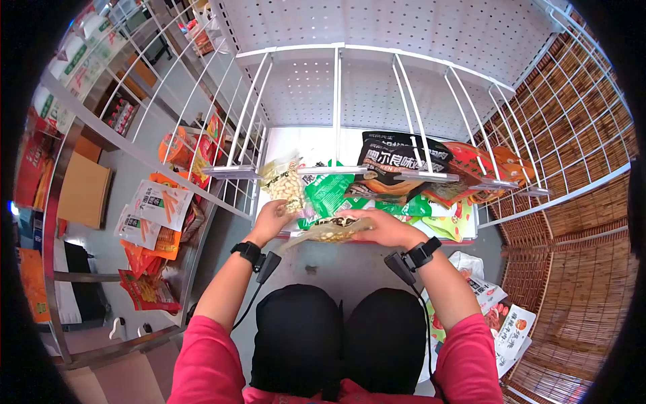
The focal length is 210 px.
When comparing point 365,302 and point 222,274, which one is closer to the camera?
point 222,274

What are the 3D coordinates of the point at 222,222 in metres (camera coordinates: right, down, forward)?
(-0.436, 0.062, 0.759)

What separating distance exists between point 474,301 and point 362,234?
244 mm

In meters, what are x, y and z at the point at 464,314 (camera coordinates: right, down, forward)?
(0.221, 0.175, 0.251)

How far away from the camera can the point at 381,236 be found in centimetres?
35.8

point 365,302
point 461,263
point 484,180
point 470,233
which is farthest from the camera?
point 461,263

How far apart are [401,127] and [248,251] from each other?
0.57 metres

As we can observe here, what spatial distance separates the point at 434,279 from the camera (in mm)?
292

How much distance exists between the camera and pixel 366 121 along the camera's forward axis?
1.973 ft

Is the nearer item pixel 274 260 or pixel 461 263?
pixel 274 260

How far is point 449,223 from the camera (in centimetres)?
52.2

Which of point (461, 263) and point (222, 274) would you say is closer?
point (222, 274)

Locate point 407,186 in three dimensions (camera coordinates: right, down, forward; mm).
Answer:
(143, -39, 361)

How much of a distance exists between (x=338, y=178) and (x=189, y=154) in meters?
0.50

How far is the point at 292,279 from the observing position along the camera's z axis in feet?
2.24

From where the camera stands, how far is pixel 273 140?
2.062ft

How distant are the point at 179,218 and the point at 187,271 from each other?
0.608 feet

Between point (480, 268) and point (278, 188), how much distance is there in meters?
0.81

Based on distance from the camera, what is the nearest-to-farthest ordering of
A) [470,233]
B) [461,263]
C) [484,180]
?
1. [484,180]
2. [470,233]
3. [461,263]

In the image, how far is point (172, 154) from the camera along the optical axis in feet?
1.70

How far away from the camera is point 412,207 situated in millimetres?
544

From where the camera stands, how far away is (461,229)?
1.724ft

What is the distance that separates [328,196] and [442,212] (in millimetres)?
325
